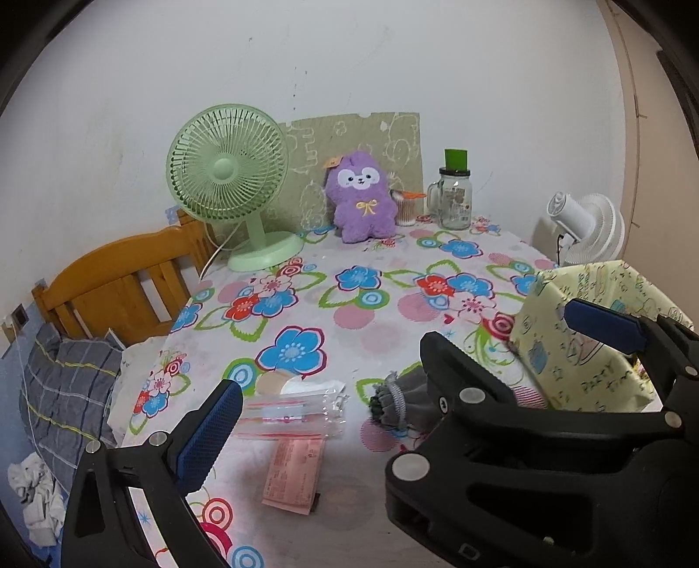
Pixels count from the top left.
(1) Need to know if the spot at pixel x=552, y=390 is further from the camera than the spot at pixel x=492, y=189. True or false?
Solution: False.
(2) Need to know if the spot at pixel x=444, y=282 is further from the camera than the spot at pixel x=325, y=105. True or false?
Solution: False.
(3) Need to know if the spot at pixel x=143, y=235 is further from the camera than the spot at pixel x=278, y=477. True or false?
Solution: True.
(4) Between the spot at pixel x=492, y=189 and the spot at pixel x=250, y=428, how far is it?
Solution: 82.2 cm.
(5) Could you estimate how far the spot at pixel x=250, y=428 is from the camera?
Solution: 20.7 cm.
(6) Any idea how far the spot at pixel x=325, y=105 is from the spot at pixel x=552, y=390?
Solution: 67.8 cm.
